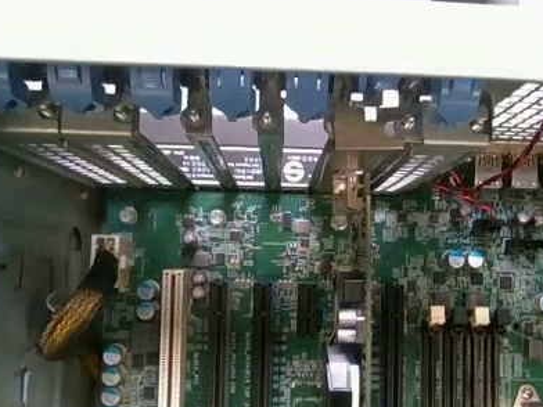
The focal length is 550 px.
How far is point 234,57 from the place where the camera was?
115 millimetres

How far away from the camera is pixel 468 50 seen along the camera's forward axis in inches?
4.53

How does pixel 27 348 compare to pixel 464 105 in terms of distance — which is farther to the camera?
pixel 27 348

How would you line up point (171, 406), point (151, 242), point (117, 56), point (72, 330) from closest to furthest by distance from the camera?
point (117, 56)
point (72, 330)
point (171, 406)
point (151, 242)

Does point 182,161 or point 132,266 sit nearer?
point 182,161

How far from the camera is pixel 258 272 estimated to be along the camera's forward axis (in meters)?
0.26

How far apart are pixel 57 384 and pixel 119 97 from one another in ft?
0.44

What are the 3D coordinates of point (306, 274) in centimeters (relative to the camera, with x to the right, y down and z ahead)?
(1.7, 3.4, 26.1)

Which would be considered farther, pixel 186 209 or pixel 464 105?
pixel 186 209

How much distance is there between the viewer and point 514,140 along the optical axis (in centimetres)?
23.1

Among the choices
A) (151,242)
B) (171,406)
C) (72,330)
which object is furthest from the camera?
(151,242)

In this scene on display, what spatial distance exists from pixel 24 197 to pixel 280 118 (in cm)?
10.0

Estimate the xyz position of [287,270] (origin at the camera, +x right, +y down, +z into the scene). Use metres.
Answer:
(0.008, 0.032, 0.261)

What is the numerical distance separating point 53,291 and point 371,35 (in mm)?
170

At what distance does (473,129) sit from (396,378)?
139mm

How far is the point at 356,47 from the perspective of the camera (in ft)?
0.38

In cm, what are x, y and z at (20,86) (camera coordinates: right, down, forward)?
(-6.6, -3.1, 14.9)

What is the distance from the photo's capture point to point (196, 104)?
0.16m

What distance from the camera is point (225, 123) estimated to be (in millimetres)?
161

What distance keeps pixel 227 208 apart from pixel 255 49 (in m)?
0.16

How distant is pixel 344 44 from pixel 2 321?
14.4 centimetres

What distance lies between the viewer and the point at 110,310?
10.16 inches

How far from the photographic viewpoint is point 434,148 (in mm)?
162
